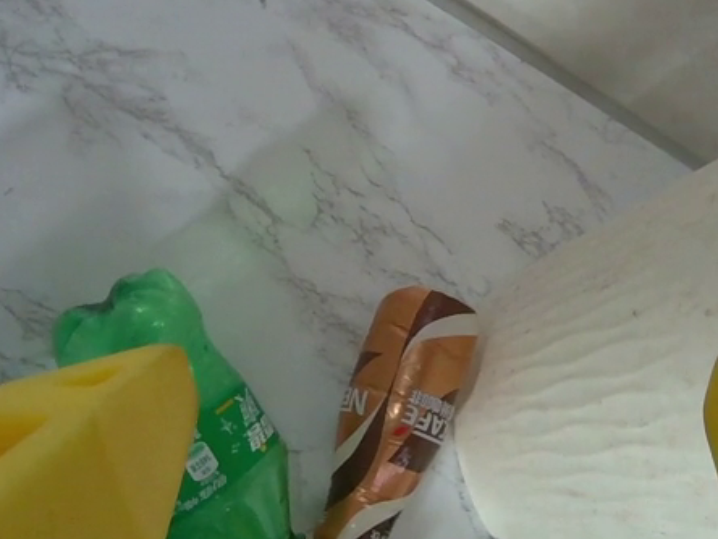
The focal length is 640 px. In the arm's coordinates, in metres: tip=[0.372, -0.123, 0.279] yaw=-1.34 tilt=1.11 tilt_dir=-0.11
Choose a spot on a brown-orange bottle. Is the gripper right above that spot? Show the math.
Brown-orange bottle: pixel (398, 423)
Where the gripper would land: (133, 467)
Offset right in the image ≈ 0.109 m
Offset up in the image ≈ 0.024 m
Image right, in the arm's axes = (cos(yaw), sin(yaw)) = (cos(-1.34), sin(-1.34)) = (0.229, -0.973)
Image up, in the arm's axes = (-sin(yaw), cos(yaw)) = (0.973, 0.229)
Move = offset right × image right + offset up × image up = 0.109 × (0.229, -0.973) + 0.024 × (0.973, 0.229) = (0.048, -0.101) m
New position = tip + move = (0.372, -0.123) + (0.048, -0.101) = (0.420, -0.224) m
Distance to move = √(0.048² + (-0.101)²) = 0.112 m
Lined up (within 0.02 m)? 0.112 ≥ 0.02, so no
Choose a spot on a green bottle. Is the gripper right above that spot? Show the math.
Green bottle: pixel (204, 463)
Where the gripper would land: (133, 467)
Offset right in the image ≈ 0.017 m
Offset up in the image ≈ 0.000 m
Image right, in the arm's axes = (cos(yaw), sin(yaw)) = (cos(-1.34), sin(-1.34)) = (0.229, -0.973)
Image up, in the arm's axes = (-sin(yaw), cos(yaw)) = (0.973, 0.229)
Move = offset right × image right + offset up × image up = 0.017 × (0.229, -0.973) + 0.000 × (0.973, 0.229) = (0.004, -0.017) m
New position = tip + move = (0.372, -0.123) + (0.004, -0.017) = (0.376, -0.140) m
Distance to move = √(0.004² + (-0.017)²) = 0.017 m
Lined up (within 0.02 m)? 0.017 < 0.02, so yes
